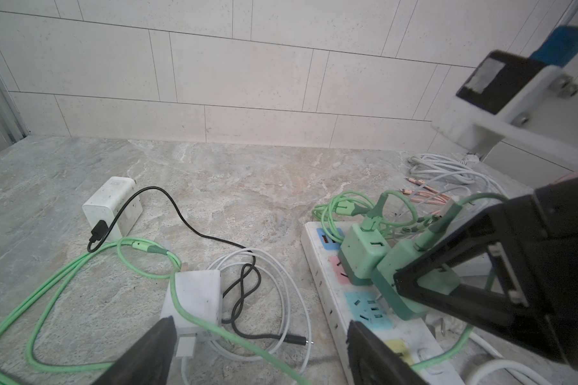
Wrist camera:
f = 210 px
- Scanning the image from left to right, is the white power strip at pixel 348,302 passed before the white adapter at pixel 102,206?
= no
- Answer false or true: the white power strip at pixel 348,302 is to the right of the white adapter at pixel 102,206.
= true
